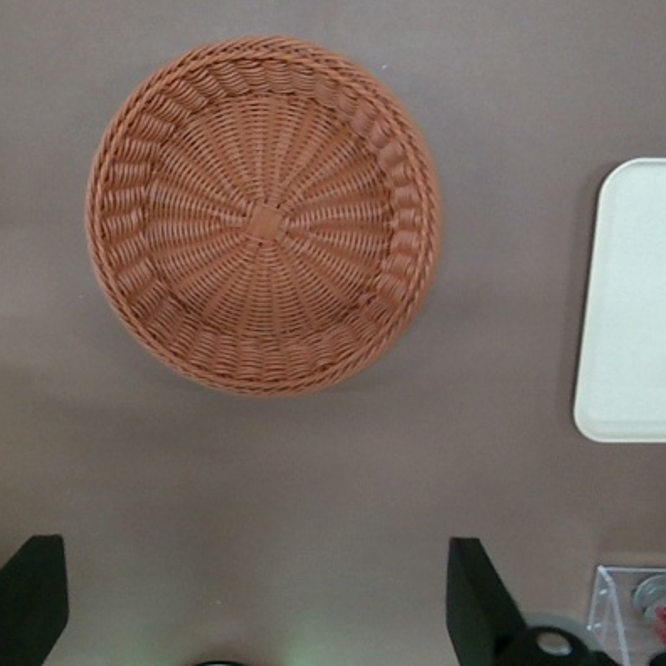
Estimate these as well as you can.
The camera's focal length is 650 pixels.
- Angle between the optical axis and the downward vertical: 16°
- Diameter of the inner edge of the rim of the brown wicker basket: 273 millimetres
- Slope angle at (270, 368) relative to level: 51°
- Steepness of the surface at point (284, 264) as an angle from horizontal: 2°
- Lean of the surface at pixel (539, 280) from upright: 90°
